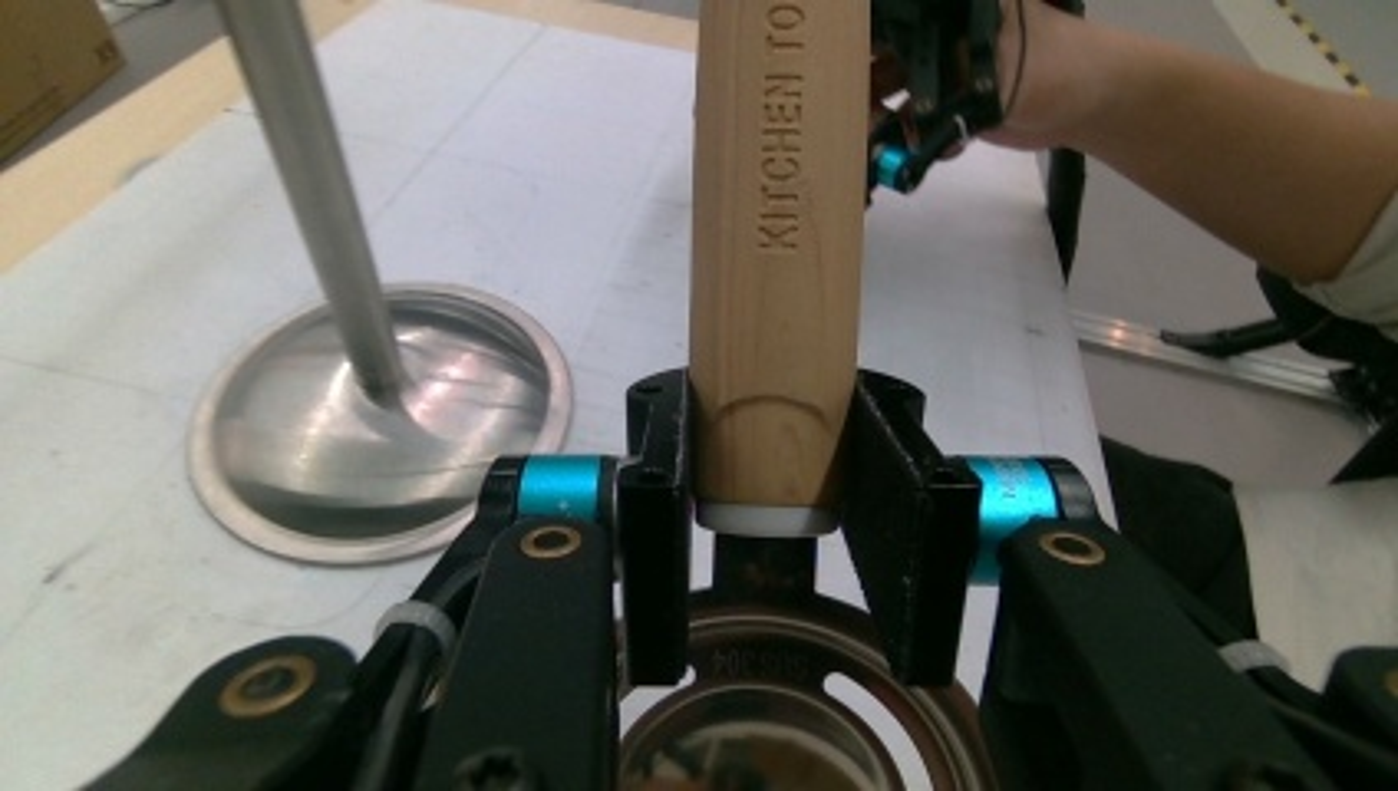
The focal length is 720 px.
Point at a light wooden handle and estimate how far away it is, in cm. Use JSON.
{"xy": [783, 47], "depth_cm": 8.8}
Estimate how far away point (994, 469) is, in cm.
7.6
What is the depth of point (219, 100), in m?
0.462
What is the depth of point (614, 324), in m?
0.346
